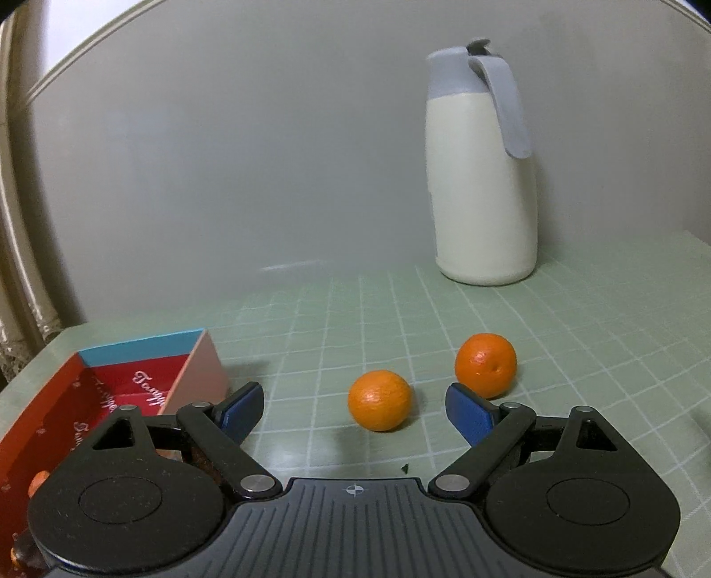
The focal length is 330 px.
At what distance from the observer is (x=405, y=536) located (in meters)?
0.047

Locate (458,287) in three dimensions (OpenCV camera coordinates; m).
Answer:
(0.117, -0.022, 0.361)

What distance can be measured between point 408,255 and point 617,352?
1.026 ft

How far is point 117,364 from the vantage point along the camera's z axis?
25.3 cm

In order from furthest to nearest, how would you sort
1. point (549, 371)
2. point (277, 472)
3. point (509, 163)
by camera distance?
point (509, 163) > point (549, 371) > point (277, 472)

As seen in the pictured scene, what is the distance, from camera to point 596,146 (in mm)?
369

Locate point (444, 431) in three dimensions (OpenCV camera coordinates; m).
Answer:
(0.056, 0.076, 0.191)

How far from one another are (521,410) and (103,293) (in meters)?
0.700

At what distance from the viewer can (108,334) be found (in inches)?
16.54

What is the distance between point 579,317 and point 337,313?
0.816 feet

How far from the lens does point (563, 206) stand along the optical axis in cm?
41.5

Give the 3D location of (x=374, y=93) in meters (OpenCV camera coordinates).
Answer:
(0.026, -0.282, 0.373)

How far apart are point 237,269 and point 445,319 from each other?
0.330 metres

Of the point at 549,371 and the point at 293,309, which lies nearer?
the point at 549,371

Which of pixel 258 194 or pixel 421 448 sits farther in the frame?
pixel 258 194

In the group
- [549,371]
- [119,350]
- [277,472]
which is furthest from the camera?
[119,350]

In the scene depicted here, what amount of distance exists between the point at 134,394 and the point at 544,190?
574 millimetres

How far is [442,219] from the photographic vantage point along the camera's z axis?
34.5 centimetres

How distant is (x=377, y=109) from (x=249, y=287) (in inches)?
12.68

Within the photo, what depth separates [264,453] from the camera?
19.7cm

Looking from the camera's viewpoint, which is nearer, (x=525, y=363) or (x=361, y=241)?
(x=525, y=363)

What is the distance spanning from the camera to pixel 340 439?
7.88 inches

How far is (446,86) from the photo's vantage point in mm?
274
